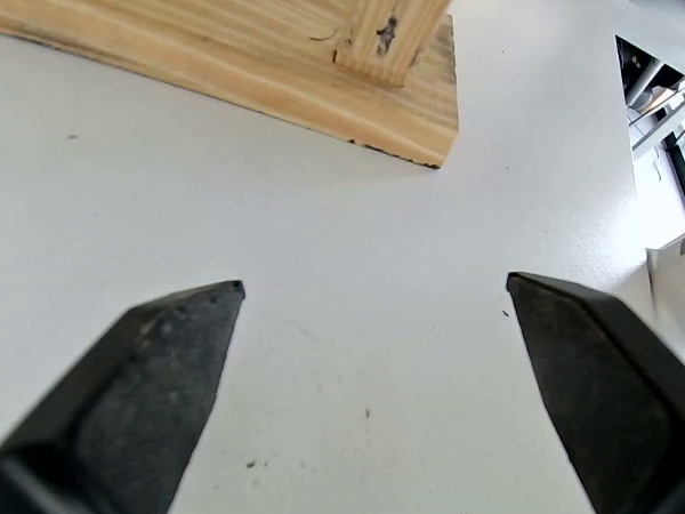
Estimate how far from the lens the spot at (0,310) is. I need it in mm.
106 millimetres
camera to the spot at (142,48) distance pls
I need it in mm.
160 millimetres
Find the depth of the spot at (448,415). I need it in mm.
120 millimetres
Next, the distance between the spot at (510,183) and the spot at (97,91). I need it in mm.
211 millimetres
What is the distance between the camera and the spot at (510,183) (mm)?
202 millimetres
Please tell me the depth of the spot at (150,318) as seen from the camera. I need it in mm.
66 millimetres
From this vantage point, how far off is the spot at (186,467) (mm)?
72 millimetres
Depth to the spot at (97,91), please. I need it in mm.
156 millimetres
